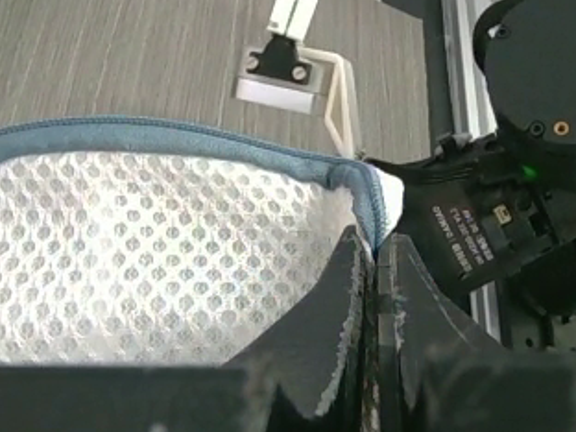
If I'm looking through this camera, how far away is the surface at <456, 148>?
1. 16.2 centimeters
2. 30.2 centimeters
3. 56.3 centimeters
2. 30.2 centimeters
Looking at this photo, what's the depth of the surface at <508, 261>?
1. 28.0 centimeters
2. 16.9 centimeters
1. 28.0 centimeters
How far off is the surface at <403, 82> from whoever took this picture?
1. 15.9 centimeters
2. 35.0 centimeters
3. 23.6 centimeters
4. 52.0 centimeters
4. 52.0 centimeters
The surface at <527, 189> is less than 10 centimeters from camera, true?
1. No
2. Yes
1. No
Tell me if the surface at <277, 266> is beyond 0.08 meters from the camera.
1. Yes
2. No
1. Yes
